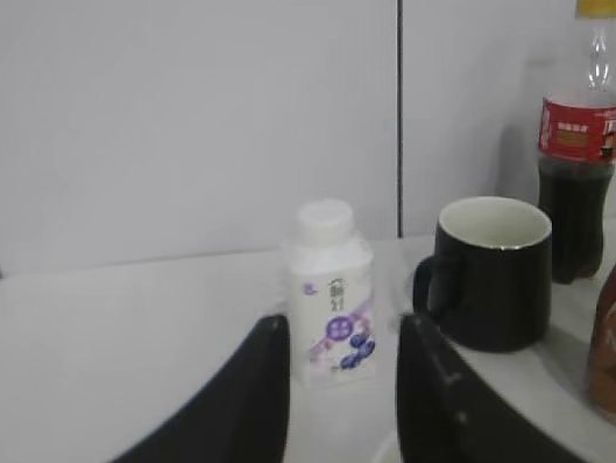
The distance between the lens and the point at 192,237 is 22.2 inches.
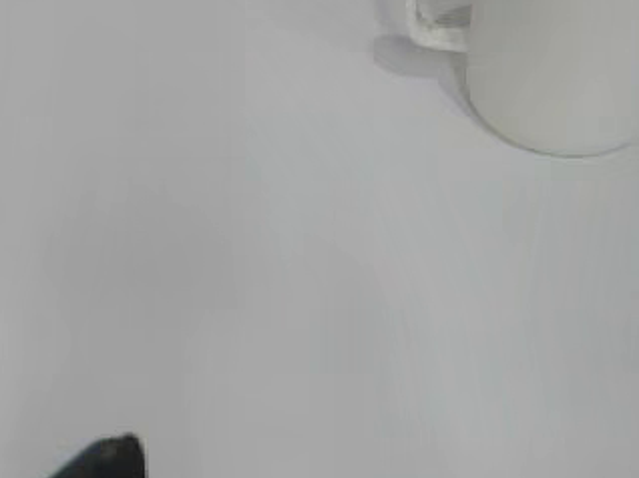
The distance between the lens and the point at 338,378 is 13.6 inches.
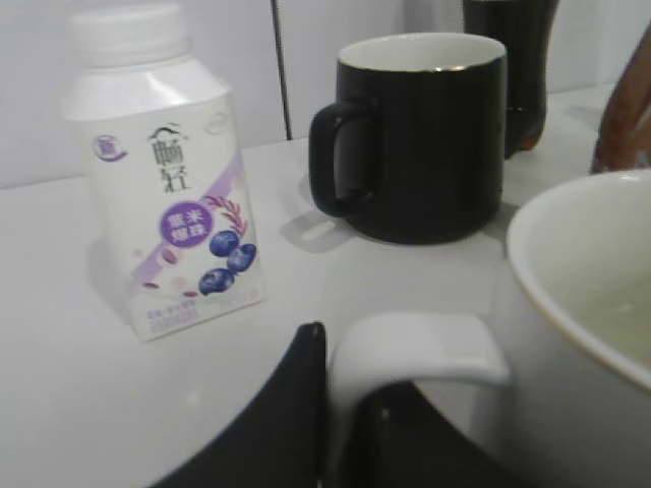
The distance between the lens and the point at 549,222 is 4.0 inches.
